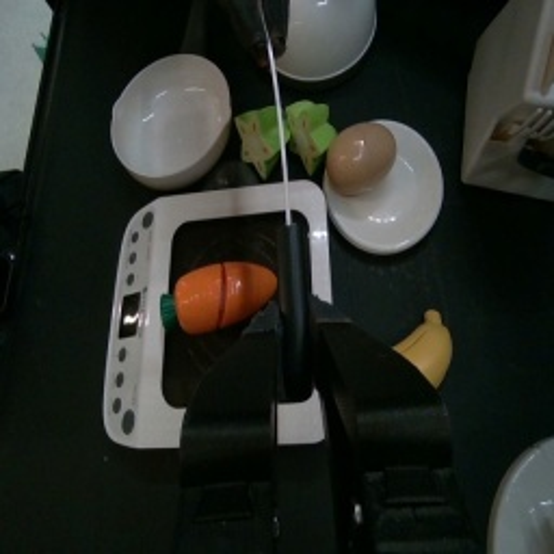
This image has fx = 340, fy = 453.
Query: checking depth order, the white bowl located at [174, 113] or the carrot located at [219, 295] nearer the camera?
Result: The carrot
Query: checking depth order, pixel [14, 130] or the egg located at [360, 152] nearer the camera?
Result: The egg located at [360, 152]
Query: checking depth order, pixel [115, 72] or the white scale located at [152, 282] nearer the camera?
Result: The white scale located at [152, 282]
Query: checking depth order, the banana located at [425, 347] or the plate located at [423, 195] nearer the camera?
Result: The banana
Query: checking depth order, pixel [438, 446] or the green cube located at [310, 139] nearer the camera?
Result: Pixel [438, 446]
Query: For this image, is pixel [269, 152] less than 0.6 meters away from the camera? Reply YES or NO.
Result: YES
